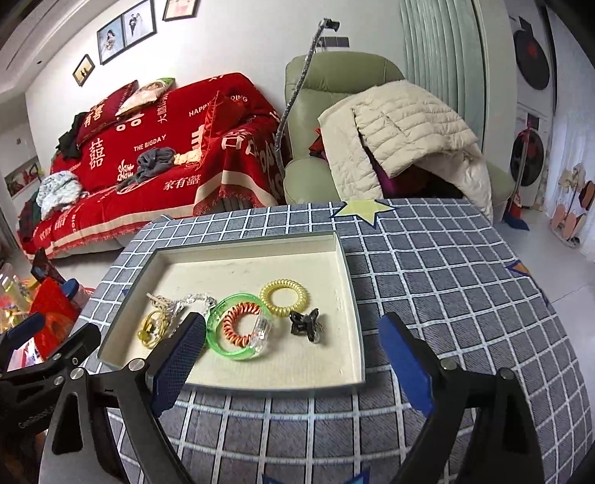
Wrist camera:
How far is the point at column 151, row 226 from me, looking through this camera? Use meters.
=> Seen from the camera, the point at column 151, row 226 lies at a depth of 0.473 m.
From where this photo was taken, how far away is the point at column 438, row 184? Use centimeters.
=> The range from the camera to the point at column 438, row 184 is 61.6 cm.
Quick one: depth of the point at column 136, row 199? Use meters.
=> Relative to the camera, the point at column 136, row 199 sits at a depth of 1.015 m.
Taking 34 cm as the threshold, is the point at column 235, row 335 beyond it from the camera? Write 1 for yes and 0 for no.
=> 0
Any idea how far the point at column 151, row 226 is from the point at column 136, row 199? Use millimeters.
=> The point at column 136, row 199 lies at a distance from the point at column 151, row 226 of about 761 mm.
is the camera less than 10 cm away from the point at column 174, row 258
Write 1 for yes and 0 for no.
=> 0
